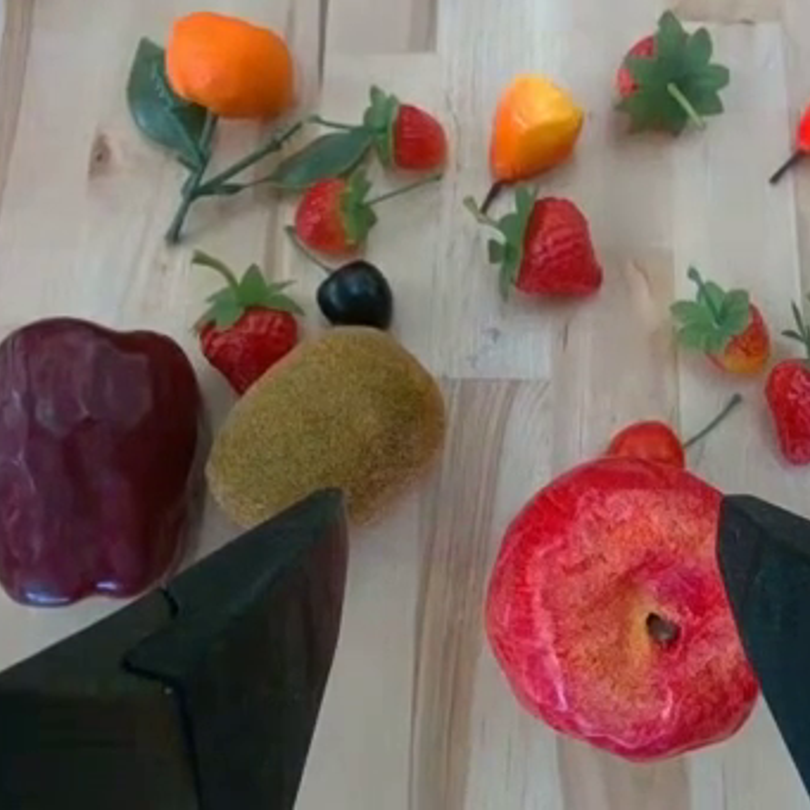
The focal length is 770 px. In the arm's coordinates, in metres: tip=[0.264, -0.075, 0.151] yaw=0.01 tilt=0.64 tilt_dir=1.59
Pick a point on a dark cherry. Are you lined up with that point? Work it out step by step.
Dark cherry: at (355, 298)
Going straight down, the gripper lands at: (509, 568)
Gap right in the image: about -0.048 m
Gap up in the image: about 0.088 m
Image right, in the arm's axes = (cos(yaw), sin(yaw)) = (cos(0.01), sin(0.01)) = (1.000, 0.010)
Image up, in the arm's axes = (-sin(yaw), cos(yaw)) = (-0.010, 1.000)
Move = gap right * image right + gap up * image up = -0.048 * (1.000, 0.010) + 0.088 * (-0.010, 1.000) = (-0.049, 0.088) m
Goal = tip + move = (0.264, -0.075) + (-0.049, 0.088) = (0.215, 0.013) m
Distance to move = sqrt((-0.049)^2 + 0.088^2) = 0.101 m
Lined up (within 0.02 m)? 0.101 >= 0.02, so no
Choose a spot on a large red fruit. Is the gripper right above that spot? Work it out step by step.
Large red fruit: at (609, 616)
Going straight down, the gripper lands at: (509, 568)
Gap right in the image: about 0.023 m
Gap up in the image: about -0.012 m
Image right, in the arm's axes = (cos(yaw), sin(yaw)) = (cos(0.01), sin(0.01)) = (1.000, 0.010)
Image up, in the arm's axes = (-sin(yaw), cos(yaw)) = (-0.010, 1.000)
Move = gap right * image right + gap up * image up = 0.023 * (1.000, 0.010) + (-0.012) * (-0.010, 1.000) = (0.023, -0.012) m
Goal = tip + move = (0.264, -0.075) + (0.023, -0.012) = (0.287, -0.087) m
Distance to move = sqrt(0.023^2 + (-0.012)^2) = 0.026 m
Lined up (within 0.02 m)? 0.026 >= 0.02, so no
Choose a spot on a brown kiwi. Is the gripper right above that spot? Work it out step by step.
Brown kiwi: at (333, 421)
Going straight down, the gripper lands at: (509, 568)
Gap right in the image: about -0.048 m
Gap up in the image: about 0.039 m
Image right, in the arm's axes = (cos(yaw), sin(yaw)) = (cos(0.01), sin(0.01)) = (1.000, 0.010)
Image up, in the arm's axes = (-sin(yaw), cos(yaw)) = (-0.010, 1.000)
Move = gap right * image right + gap up * image up = -0.048 * (1.000, 0.010) + 0.039 * (-0.010, 1.000) = (-0.048, 0.039) m
Goal = tip + move = (0.264, -0.075) + (-0.048, 0.039) = (0.216, -0.036) m
Distance to move = sqrt((-0.048)^2 + 0.039^2) = 0.062 m
Lined up (within 0.02 m)? 0.062 >= 0.02, so no
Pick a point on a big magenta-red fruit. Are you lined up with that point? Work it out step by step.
Big magenta-red fruit: at (86, 433)
Going straight down, the gripper lands at: (509, 568)
Gap right in the image: about -0.115 m
Gap up in the image: about 0.035 m
Image right, in the arm's axes = (cos(yaw), sin(yaw)) = (cos(0.01), sin(0.01)) = (1.000, 0.010)
Image up, in the arm's axes = (-sin(yaw), cos(yaw)) = (-0.010, 1.000)
Move = gap right * image right + gap up * image up = -0.115 * (1.000, 0.010) + 0.035 * (-0.010, 1.000) = (-0.115, 0.034) m
Goal = tip + move = (0.264, -0.075) + (-0.115, 0.034) = (0.149, -0.041) m
Distance to move = sqrt((-0.115)^2 + 0.034^2) = 0.120 m
Lined up (within 0.02 m)? 0.120 >= 0.02, so no
